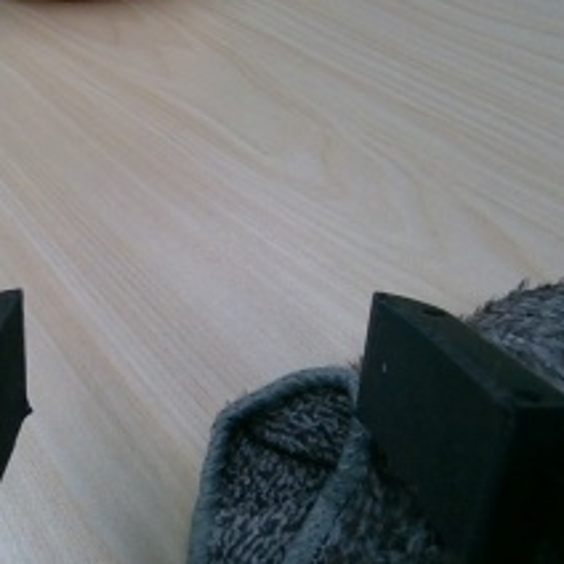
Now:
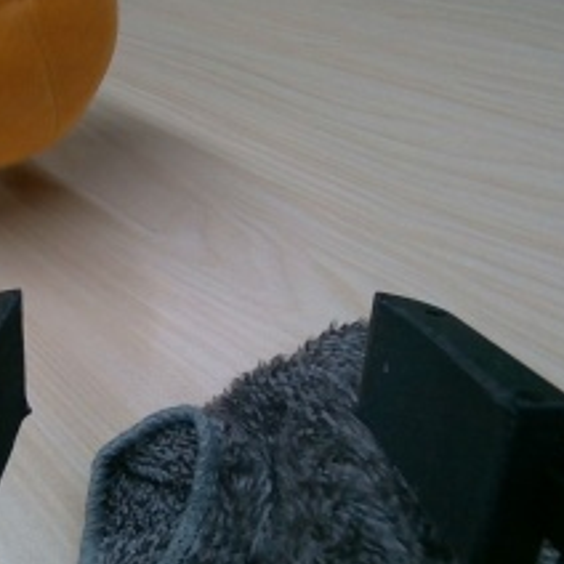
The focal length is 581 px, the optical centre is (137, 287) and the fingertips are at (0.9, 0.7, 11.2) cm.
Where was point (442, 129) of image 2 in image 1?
out of view
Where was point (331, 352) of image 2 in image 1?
[530, 319]
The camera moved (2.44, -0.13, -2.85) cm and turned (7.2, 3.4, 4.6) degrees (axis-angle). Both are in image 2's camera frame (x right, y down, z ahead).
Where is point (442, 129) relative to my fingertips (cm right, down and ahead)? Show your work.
Match in image 1: out of view, so can't triangulate
Estimated depth: about 27.8 cm
Right of the camera: about 14.8 cm
Down from the camera: about -7.6 cm
From the fingertips = (right, down, depth) - fingertips = (14.8, -7.6, 27.8) - (0.9, 0.7, 11.2) = (13.9, -8.3, 16.6) cm
Between the fingers? no
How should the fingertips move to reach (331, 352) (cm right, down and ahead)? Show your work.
Match in image 1: (530, 319)
Lens distortion: small
With the camera's turn undone = (530, 319) rotated by (-7.2, -3.4, -4.6) degrees = (490, 361)
Disparity in x = 490 - 331 = 159 px
Pixels from centre = 490 - 137 = 353 px
Depth = (focal length * move right - pixels from centre * move ahead) / disparity = (581 * 2.44 - 353 * (-2.85)) / 159 = (1417.64 - (-1006.05)) / 159 = 2423.69 / 159 = 15.2 cm
Right of the camera = (x - centre x) * depth / focal length = (331 - 137) * 15.2 / 581 = 5.1 cm
Down from the camera = (y - centre y) * depth / focal length = (352 - 287) * 15.2 / 581 = 1.7 cm
From the fingertips = (right, down, depth) - fingertips = (5.1, 1.7, 15.2) - (0.9, 0.7, 11.2) = (4.2, 1.0, 4.0) cm
Between the fingers? no
